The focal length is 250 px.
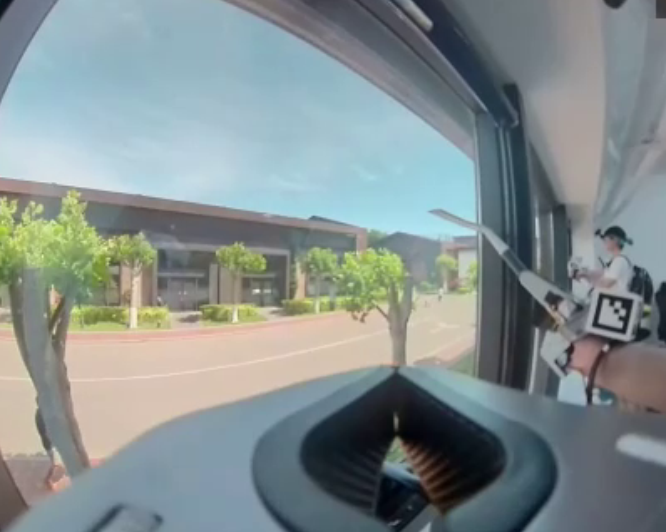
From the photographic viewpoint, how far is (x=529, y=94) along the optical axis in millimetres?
457

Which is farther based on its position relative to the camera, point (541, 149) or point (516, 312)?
point (541, 149)

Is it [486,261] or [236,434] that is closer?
[236,434]

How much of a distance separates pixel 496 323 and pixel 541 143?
0.734m

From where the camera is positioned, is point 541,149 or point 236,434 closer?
point 236,434

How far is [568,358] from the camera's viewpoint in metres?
0.250

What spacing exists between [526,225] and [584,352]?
35.3 cm

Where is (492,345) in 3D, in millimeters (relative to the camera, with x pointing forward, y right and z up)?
(510, 370, -198)

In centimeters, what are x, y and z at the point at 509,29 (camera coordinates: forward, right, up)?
(29.6, 32.6, 47.7)

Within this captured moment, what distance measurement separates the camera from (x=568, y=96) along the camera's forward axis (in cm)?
40.4

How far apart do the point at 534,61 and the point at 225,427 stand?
29.59 inches

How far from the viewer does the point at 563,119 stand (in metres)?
0.502

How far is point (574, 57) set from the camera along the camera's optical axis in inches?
11.20

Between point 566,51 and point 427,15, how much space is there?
15.36 inches

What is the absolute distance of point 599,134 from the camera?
0.491 metres

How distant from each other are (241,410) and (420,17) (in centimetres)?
43.1

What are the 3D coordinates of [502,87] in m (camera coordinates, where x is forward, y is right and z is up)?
(0.471, 0.427, 0.474)

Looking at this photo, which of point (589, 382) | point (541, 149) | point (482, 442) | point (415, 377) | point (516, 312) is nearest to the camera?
point (482, 442)

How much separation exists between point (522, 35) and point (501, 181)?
33.6 cm

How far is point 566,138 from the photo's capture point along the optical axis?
58.4cm

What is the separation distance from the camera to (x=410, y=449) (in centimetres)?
9.1

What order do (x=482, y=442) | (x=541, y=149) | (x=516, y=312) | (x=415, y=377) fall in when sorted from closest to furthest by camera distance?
1. (x=482, y=442)
2. (x=415, y=377)
3. (x=516, y=312)
4. (x=541, y=149)

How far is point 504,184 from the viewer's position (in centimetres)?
48.8
